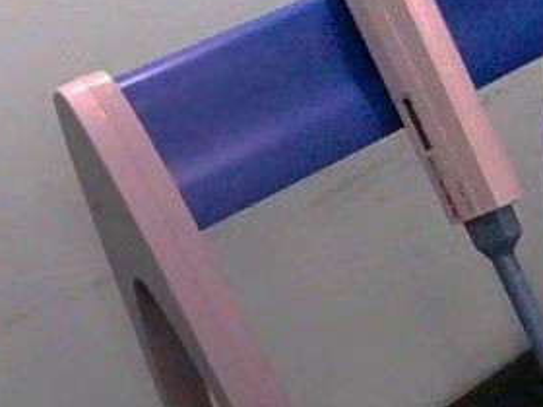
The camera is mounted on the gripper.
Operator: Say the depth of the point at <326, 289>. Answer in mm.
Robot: 431
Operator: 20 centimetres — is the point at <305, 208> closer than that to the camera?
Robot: No
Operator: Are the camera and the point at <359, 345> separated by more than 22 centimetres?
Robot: Yes
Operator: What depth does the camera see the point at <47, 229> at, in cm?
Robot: 36.3
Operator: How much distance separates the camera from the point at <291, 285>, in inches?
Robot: 16.6
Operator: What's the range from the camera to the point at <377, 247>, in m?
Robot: 0.443
